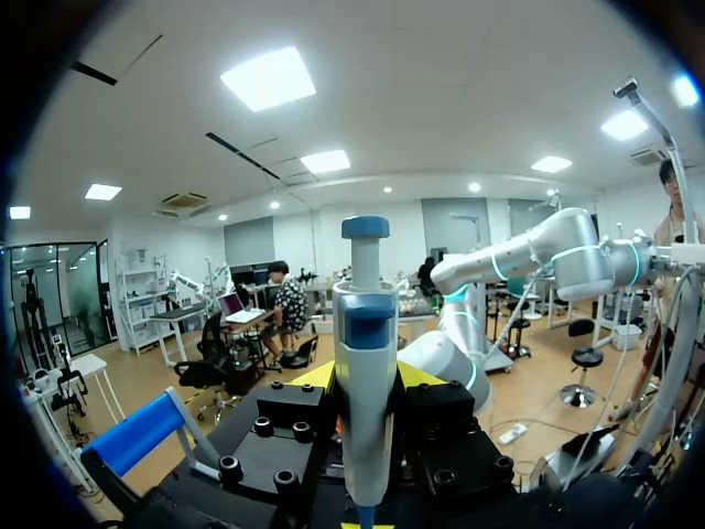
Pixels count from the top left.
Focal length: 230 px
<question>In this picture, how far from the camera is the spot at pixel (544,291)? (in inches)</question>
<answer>Somewhere near 132 inches.</answer>
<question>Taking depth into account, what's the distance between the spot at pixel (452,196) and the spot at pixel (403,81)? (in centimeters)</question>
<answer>Around 406 centimeters, point to point.</answer>
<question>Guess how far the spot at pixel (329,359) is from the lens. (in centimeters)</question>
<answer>284 centimeters, roughly.</answer>
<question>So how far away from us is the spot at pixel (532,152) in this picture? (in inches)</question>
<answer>Approximately 96 inches.</answer>
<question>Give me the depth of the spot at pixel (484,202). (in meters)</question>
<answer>5.05 meters, roughly.</answer>
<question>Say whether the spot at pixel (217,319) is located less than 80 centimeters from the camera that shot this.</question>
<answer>No</answer>
